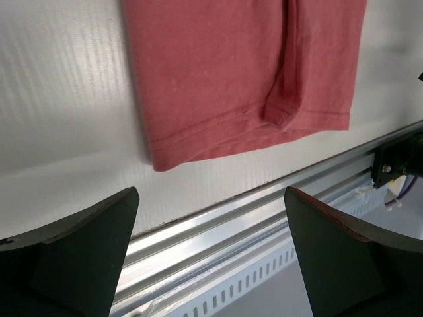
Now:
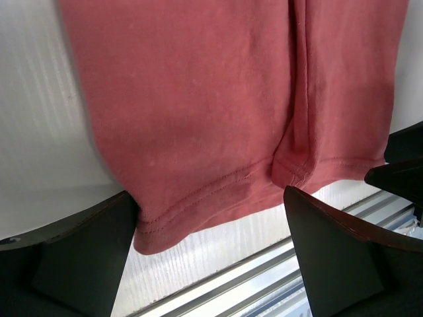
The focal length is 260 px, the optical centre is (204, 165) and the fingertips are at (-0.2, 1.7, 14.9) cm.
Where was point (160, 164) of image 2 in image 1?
[180, 90]
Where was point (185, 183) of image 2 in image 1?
[198, 111]
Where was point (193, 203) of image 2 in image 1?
[203, 130]
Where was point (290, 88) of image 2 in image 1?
[281, 40]
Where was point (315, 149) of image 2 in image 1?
[301, 90]
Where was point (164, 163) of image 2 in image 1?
[184, 90]
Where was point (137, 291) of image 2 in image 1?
[150, 210]
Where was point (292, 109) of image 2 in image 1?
[282, 59]
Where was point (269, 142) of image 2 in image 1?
[263, 88]
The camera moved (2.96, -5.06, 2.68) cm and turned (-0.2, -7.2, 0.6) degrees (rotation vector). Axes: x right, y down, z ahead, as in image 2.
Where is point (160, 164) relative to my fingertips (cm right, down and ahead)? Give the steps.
Same point in image 1: (180, 90)
Lens distortion: small
Corrected for the turn = (180, 90) rotated by (0.2, 7.2, -0.6) degrees = (212, 89)
Shift in y = 89 - 164 = -75 px
Pixels from centre = 89 - 165 = -76 px
Depth = (focal length × move down - pixels from centre × move ahead) / shift = (260 × (-5.06) - (-76) × 2.68) / (-75) = (-1315.6 - (-203.68)) / (-75) = -1111.92 / (-75) = 14.8 cm
Right of the camera = (x - centre x) × depth / focal length = (160 - 204) × 14.8 / 260 = -2.5 cm
Down from the camera = (y - centre y) × depth / focal length = (164 - 165) × 14.8 / 260 = -0.1 cm
Offset = (right, down, depth) - fingertips = (-2.5, -0.1, 14.8) - (-0.2, 1.7, 14.9) = (-2.3, -1.8, -0.1) cm
Would closing now pinch that exact spot? maybe
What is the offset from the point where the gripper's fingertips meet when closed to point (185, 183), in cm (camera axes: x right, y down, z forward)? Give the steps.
Same point in image 1: (198, 111)
Lens distortion: small
Corrected for the turn = (198, 111) rotated by (0.2, 7.2, -0.6) degrees = (230, 110)
Shift in y = 110 - 183 = -73 px
Pixels from centre = 110 - 165 = -55 px
Depth = (focal length × move down - pixels from centre × move ahead) / shift = (260 × (-5.06) - (-55) × 2.68) / (-73) = (-1315.6 - (-147.4)) / (-73) = -1168.2 / (-73) = 16.0 cm
Right of the camera = (x - centre x) × depth / focal length = (185 - 204) × 16.0 / 260 = -1.2 cm
Down from the camera = (y - centre y) × depth / focal length = (183 - 165) × 16.0 / 260 = 1.1 cm
Offset = (right, down, depth) - fingertips = (-1.2, 1.1, 16.0) - (-0.2, 1.7, 14.9) = (-1.0, -0.6, 1.1) cm
Would closing now pinch that exact spot? maybe
